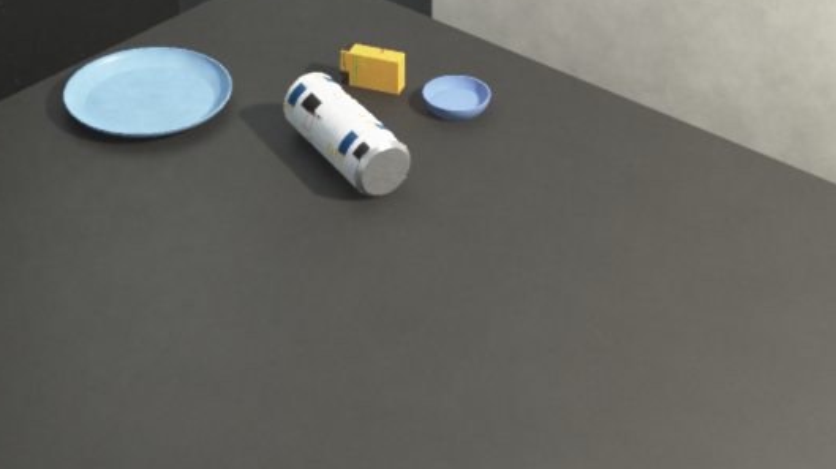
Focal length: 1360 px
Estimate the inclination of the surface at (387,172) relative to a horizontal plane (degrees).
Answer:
90
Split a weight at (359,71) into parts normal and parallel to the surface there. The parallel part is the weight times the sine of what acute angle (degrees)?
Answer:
90
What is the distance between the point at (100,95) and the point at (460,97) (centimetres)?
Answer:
33.0
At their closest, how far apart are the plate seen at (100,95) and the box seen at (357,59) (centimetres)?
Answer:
10.2
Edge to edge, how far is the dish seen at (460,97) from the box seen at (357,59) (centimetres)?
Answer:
2.6
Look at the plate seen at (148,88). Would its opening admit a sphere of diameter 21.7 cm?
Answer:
Nope.
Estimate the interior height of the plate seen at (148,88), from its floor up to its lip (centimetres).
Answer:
1.2
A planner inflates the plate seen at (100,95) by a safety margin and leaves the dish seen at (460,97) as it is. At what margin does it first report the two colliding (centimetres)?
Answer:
17.4
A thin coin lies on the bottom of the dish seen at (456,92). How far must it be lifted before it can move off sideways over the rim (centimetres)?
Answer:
1.1
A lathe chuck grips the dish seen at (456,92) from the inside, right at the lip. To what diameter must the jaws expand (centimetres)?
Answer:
5.9
